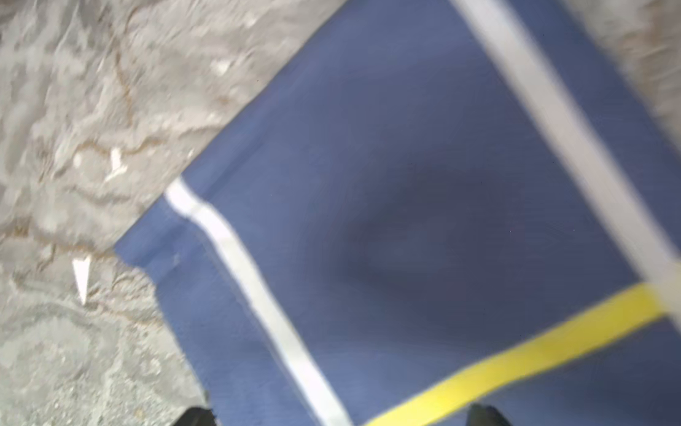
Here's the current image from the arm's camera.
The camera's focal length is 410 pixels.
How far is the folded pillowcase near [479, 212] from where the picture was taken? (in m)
0.133 meters
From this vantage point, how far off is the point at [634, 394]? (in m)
0.124 meters
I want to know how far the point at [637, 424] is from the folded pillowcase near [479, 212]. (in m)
0.075 meters
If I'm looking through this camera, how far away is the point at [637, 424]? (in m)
0.124 meters
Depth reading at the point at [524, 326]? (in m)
0.131 meters
